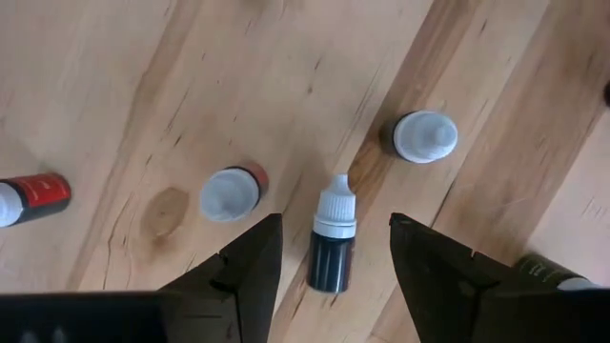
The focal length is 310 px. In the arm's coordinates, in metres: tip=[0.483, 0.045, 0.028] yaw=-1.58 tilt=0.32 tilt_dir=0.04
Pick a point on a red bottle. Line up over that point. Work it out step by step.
Red bottle: pixel (30, 198)
Spot straight below the gripper: (337, 218)
Error right in the image ≈ -0.121 m
Error up in the image ≈ 0.008 m
Image right, in the arm's axes = (cos(yaw), sin(yaw)) = (cos(-1.58), sin(-1.58)) = (-0.009, -1.000)
Image up, in the arm's axes = (-sin(yaw), cos(yaw)) = (1.000, -0.009)
Move = error right · image right + error up · image up = -0.121 · (-0.009, -1.000) + 0.008 · (1.000, -0.009) = (0.009, 0.121) m
Goal = tip + move = (0.483, 0.045) + (0.009, 0.121) = (0.492, 0.166) m
Length of the move = √(0.009² + 0.121²) = 0.121 m
Lined up to begin with (within 0.02 m)? 0.121 ≥ 0.02, so no
